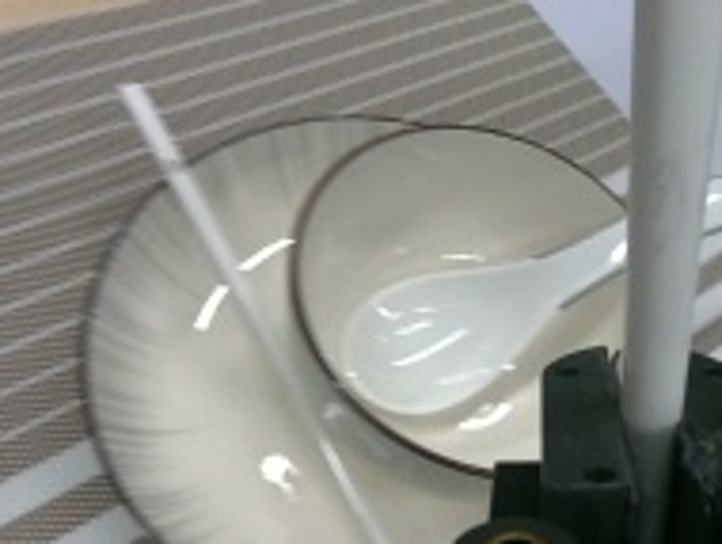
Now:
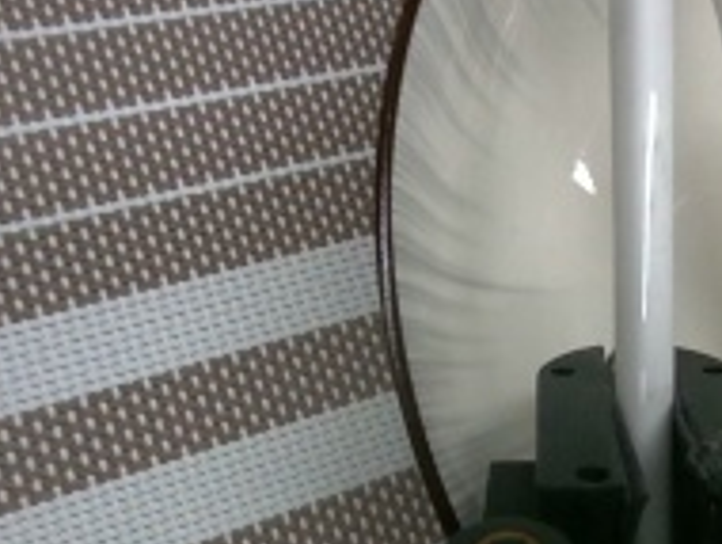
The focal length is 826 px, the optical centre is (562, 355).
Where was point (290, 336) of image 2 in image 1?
[76, 486]
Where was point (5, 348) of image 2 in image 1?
out of view
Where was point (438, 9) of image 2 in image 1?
[101, 326]
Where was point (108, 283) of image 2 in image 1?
out of view
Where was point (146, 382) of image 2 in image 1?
[7, 524]
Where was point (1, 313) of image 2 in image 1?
out of view
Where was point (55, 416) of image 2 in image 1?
out of view
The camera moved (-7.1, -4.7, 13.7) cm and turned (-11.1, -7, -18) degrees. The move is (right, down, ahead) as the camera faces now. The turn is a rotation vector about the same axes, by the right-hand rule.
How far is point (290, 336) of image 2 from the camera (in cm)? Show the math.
In image 1: (76, 486)
Lens distortion: small
Without the rotation = (76, 486) rotated by (11.1, 7, 18) degrees = (209, 192)
Parallax in y = 192 - 336 = -144 px
Pixels from centre = 192 - 355 = -163 px
Depth = (focal length * move down - pixels from centre * move ahead) / parallax = (826 * (-4.7) - (-163) * 13.7) / (-144) = (-3882.2 - (-2233.1)) / (-144) = -1649.1 / (-144) = 11.5 cm
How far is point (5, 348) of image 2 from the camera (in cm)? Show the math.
In image 1: out of view, so can't triangulate
Depth ≈ 10.2 cm
